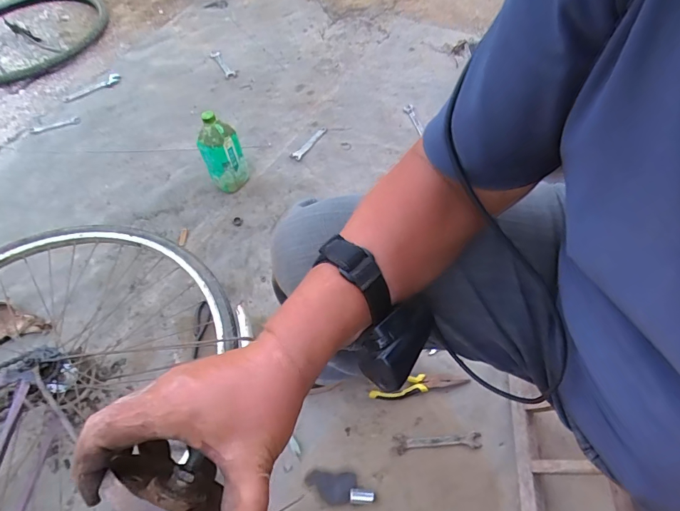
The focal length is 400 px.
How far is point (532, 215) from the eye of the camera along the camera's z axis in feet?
1.295

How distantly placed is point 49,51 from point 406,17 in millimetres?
1432

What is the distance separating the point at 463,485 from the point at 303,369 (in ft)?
1.907

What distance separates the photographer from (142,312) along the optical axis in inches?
36.39

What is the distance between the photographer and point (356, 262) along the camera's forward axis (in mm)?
296

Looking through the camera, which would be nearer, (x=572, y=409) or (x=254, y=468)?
(x=254, y=468)

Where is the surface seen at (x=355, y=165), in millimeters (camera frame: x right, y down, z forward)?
(42, -246, 1103)

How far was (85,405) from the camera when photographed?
801 mm

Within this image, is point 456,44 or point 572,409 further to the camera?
point 456,44

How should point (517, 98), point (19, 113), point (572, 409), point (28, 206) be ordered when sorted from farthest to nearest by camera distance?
1. point (19, 113)
2. point (28, 206)
3. point (572, 409)
4. point (517, 98)

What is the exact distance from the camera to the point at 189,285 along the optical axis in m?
0.900

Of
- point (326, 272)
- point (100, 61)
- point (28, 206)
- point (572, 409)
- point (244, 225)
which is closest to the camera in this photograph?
point (326, 272)

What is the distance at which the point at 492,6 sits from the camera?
4.186ft

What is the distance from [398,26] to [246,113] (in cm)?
55.8

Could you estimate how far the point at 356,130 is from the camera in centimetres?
116.2

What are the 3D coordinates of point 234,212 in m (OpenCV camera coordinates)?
(-0.276, -0.113, 1.059)

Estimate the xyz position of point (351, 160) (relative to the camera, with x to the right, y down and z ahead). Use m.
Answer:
(0.032, -0.259, 1.109)

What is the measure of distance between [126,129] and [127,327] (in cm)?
70.2

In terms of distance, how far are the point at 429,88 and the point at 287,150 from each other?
0.451 metres

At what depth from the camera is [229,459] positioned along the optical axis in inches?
9.20

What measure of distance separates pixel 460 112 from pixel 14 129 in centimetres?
160.1

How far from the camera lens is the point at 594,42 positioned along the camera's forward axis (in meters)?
0.190
